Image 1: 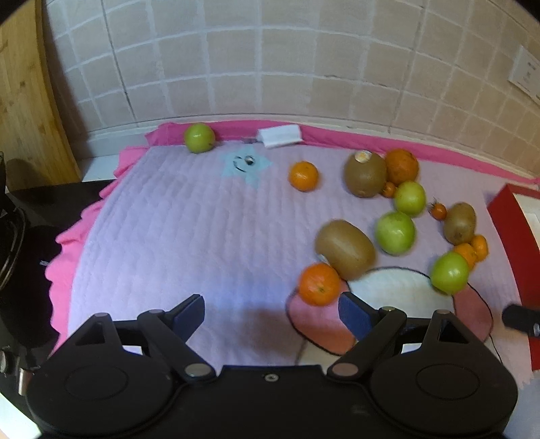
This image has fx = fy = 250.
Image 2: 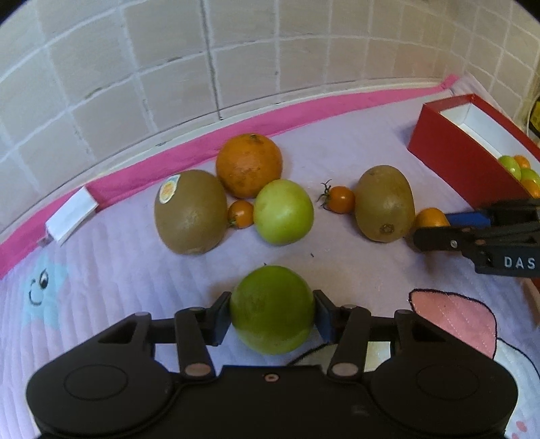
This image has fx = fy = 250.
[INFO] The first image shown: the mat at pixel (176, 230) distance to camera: 9.1 inches
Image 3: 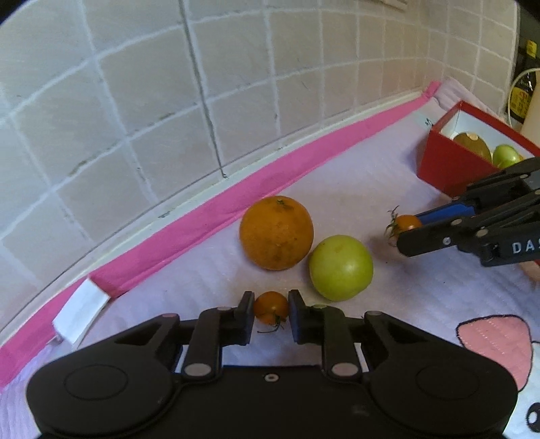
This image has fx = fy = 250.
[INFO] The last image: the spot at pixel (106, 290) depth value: 7.4 inches
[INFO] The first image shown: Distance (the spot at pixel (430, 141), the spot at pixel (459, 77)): 5.6 inches
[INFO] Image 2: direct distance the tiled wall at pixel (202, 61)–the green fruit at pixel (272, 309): 9.3 inches
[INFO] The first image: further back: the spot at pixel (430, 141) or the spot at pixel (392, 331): the spot at pixel (430, 141)
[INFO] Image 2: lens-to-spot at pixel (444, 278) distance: 6.9 inches
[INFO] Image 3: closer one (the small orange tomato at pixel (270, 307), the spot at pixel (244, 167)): the small orange tomato at pixel (270, 307)
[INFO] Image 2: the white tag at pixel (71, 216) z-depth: 7.5 inches
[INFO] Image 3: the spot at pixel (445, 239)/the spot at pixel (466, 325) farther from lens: the spot at pixel (466, 325)
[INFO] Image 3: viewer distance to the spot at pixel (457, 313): 6.4 inches
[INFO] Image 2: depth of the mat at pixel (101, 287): 6.7 inches
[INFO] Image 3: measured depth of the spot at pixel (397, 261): 7.9 inches
